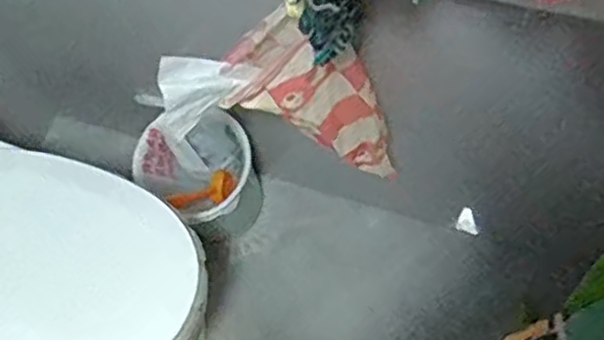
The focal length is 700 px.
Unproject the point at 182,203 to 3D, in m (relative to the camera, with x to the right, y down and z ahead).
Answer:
(-0.255, 0.073, 1.471)

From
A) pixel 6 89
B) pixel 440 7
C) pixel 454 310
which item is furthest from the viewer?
pixel 6 89

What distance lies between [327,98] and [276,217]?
0.650 m

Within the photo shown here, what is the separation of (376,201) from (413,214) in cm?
9.0

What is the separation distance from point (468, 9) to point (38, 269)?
0.737 meters

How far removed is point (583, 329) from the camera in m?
0.343

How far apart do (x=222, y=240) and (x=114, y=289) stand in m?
0.518

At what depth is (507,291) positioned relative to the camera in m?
1.348

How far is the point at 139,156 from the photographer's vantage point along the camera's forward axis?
57.29 inches

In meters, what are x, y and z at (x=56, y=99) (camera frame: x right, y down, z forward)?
(-0.586, -0.165, 1.654)

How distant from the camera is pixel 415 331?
1419 mm

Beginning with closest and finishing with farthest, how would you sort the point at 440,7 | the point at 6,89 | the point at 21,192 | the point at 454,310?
the point at 440,7
the point at 21,192
the point at 454,310
the point at 6,89

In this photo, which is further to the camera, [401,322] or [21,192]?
[401,322]

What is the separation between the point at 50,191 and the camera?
1.101m

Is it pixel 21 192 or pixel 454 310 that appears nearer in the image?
pixel 21 192

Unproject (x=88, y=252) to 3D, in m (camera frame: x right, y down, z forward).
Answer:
(-0.346, 0.134, 1.099)

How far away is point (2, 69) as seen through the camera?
1549 millimetres

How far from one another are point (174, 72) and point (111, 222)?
0.327 meters

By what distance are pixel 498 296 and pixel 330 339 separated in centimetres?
35.6

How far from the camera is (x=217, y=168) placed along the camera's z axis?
1.596 metres

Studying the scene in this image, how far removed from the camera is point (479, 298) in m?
1.388

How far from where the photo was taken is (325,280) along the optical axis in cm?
153.7
